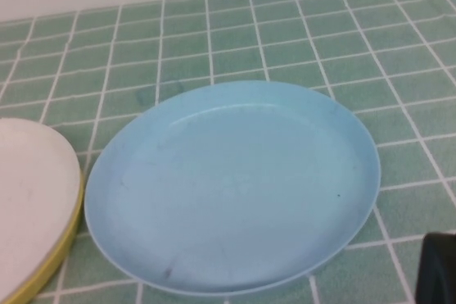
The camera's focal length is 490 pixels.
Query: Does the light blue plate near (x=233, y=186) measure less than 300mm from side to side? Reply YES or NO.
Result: YES
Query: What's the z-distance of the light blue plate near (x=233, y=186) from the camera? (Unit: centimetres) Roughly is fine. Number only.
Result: 33
